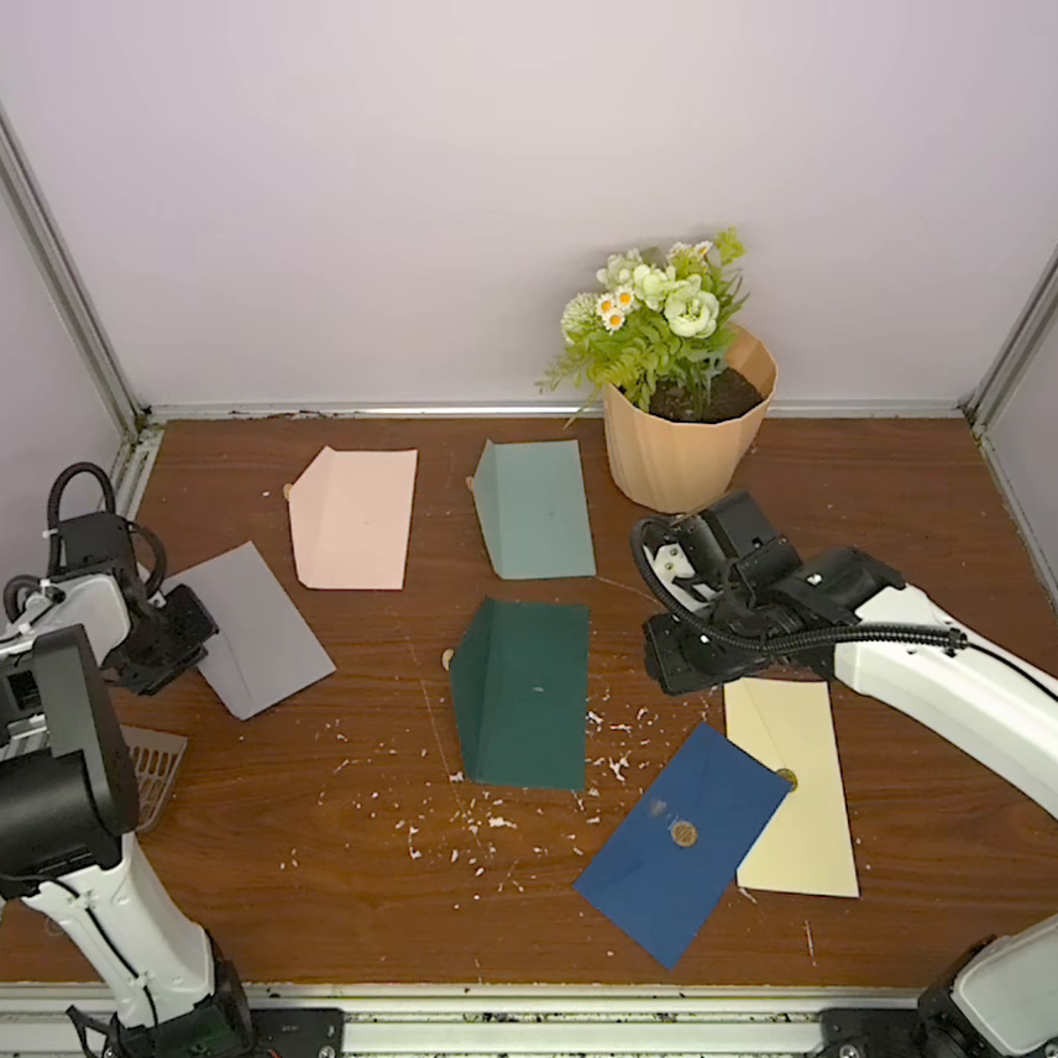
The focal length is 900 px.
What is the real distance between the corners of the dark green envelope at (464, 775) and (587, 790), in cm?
12.7
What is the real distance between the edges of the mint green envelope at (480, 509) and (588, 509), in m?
0.138
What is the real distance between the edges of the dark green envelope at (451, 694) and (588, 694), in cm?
14.8
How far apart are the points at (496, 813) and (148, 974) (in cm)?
36.7
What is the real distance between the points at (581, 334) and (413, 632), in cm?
38.3
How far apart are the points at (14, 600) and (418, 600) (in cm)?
44.8
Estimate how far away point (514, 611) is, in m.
1.034
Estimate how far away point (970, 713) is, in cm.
50.4
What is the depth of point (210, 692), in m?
0.935
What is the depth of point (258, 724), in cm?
94.4
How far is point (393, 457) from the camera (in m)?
1.195
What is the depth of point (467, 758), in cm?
91.7
